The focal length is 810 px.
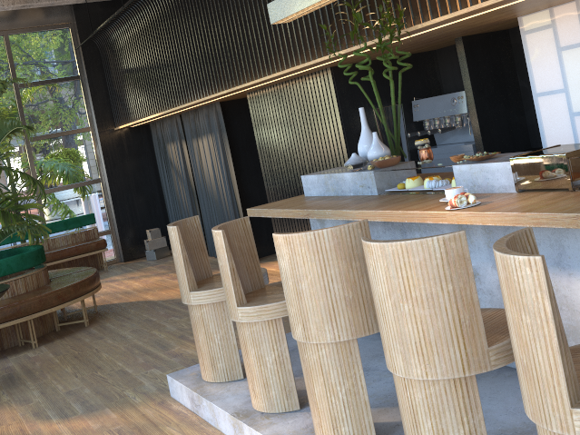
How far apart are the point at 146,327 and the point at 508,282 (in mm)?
5903

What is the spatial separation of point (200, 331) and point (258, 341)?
2.85 ft

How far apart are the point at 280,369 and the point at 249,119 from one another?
637cm

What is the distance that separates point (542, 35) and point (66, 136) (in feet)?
28.7

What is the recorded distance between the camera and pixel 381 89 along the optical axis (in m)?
7.55

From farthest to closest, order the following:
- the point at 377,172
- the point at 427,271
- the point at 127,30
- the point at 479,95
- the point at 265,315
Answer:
the point at 127,30 → the point at 479,95 → the point at 377,172 → the point at 265,315 → the point at 427,271

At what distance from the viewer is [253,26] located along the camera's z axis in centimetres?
738

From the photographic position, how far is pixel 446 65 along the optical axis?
7.73 meters

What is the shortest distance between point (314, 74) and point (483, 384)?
4.27 metres

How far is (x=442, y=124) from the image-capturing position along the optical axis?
732 centimetres

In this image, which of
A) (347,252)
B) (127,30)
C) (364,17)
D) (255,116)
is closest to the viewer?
(347,252)

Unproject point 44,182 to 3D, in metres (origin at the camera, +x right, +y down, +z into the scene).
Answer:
(-3.69, -0.54, 12.45)

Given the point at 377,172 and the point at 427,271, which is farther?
the point at 377,172

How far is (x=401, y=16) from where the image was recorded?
512cm

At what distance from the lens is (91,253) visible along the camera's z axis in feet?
39.7

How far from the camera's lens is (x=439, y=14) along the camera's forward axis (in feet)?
16.4

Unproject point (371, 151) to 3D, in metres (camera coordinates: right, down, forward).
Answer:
(0.51, -0.42, 5.05)

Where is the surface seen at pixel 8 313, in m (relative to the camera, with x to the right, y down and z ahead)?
(-2.54, 0.85, 7.67)

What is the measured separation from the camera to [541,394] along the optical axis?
2190 millimetres

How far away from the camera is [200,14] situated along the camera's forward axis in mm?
8526

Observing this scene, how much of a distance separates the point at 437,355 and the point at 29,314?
5.83 metres

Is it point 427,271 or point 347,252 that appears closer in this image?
point 427,271

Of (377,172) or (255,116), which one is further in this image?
(255,116)
